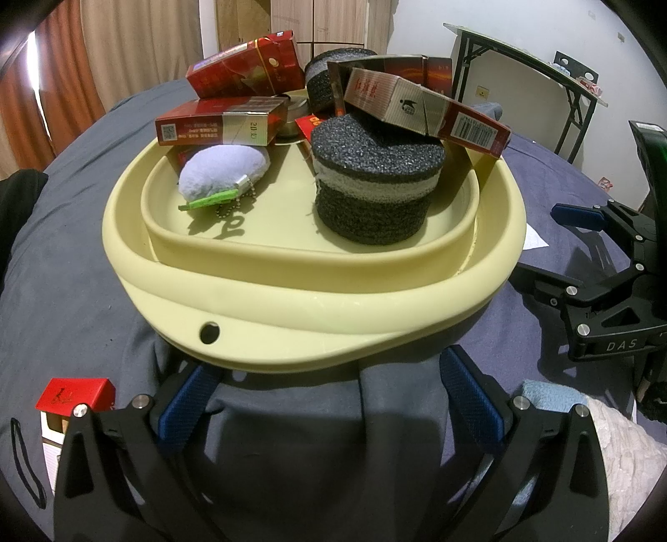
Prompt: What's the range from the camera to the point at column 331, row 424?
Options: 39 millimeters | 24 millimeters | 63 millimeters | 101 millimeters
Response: 101 millimeters

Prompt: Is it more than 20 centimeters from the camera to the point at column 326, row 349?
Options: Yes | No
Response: No

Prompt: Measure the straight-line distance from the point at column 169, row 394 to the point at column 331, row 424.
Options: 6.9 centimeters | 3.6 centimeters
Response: 6.9 centimeters

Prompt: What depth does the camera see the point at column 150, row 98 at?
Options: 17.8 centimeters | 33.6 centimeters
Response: 33.6 centimeters

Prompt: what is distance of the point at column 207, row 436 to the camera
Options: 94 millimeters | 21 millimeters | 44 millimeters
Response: 94 millimeters

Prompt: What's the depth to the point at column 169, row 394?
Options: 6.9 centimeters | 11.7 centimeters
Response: 6.9 centimeters

